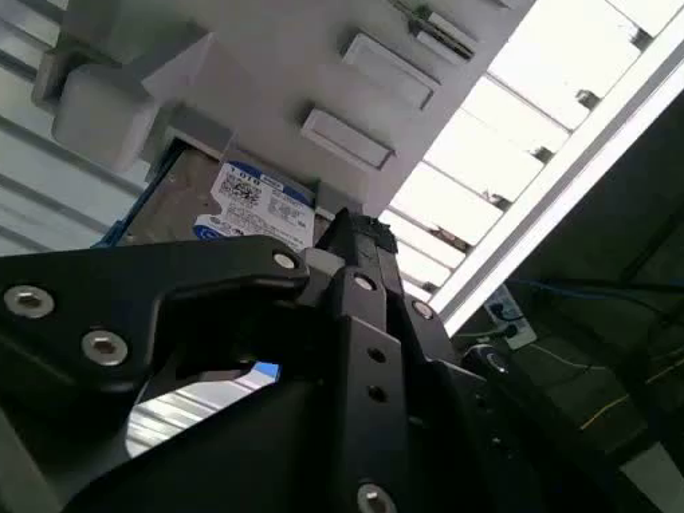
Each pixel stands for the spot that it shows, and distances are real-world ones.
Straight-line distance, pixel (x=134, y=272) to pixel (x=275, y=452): 37 mm.
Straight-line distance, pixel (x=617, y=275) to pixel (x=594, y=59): 1169 mm.
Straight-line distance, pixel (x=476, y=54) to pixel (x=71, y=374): 294 mm.
